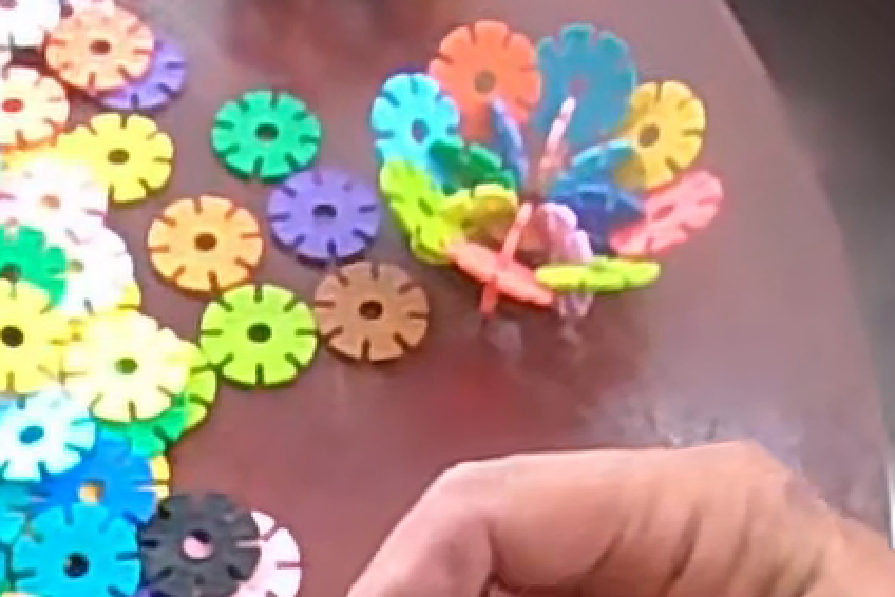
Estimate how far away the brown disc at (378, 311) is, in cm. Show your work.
Edge pixels: (314, 311), (429, 311)
True size ~ 3.3 cm
Size in the image = 429 - 314 = 115 px
Focal length ~ 1500 px
Depth = focal length * true size / size in the image = 1500 * 3.3 / 115 = 43.0 cm
